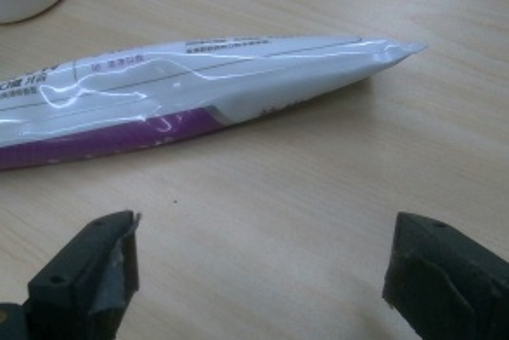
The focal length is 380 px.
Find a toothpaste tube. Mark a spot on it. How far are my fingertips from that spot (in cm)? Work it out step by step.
Where the fingertips would meet: at (257, 229), depth ≈ 11.2 cm
Toothpaste tube: at (122, 96), depth ≈ 14.4 cm
Ahead = object depth − fingertip depth = 14.4 − 11.2 = 3.2 cm
Right of the fingertips ≈ -4.9 cm
Down from the fingertips ≈ -4.9 cm
Total distance = √(ahead² + right² + down²) = √(3.2² + (-4.9)² + (-4.9)²) = 7.6 cm
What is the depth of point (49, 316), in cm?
6.4
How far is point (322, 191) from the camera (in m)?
0.141
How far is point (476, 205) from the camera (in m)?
0.131
